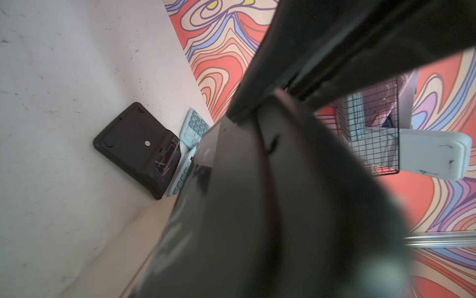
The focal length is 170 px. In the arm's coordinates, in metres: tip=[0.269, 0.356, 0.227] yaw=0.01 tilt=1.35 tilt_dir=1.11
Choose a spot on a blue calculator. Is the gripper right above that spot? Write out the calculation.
Blue calculator: pixel (195, 126)
Going straight down, the gripper lands at: (50, 252)
Gap right in the picture: about 0.169 m
Gap up in the picture: about 0.286 m
Picture right, in the arm's axes = (cos(yaw), sin(yaw)) = (cos(0.01), sin(0.01)) = (1.000, 0.010)
Picture up, in the arm's axes = (-sin(yaw), cos(yaw)) = (-0.010, 1.000)
Move = gap right * picture right + gap up * picture up = 0.169 * (1.000, 0.010) + 0.286 * (-0.010, 1.000) = (0.166, 0.288) m
Target = tip + move = (0.269, 0.356) + (0.166, 0.288) = (0.435, 0.644) m
Distance to move = sqrt(0.166^2 + 0.288^2) = 0.332 m
Lined up (within 0.02 m)? 0.332 >= 0.02, so no
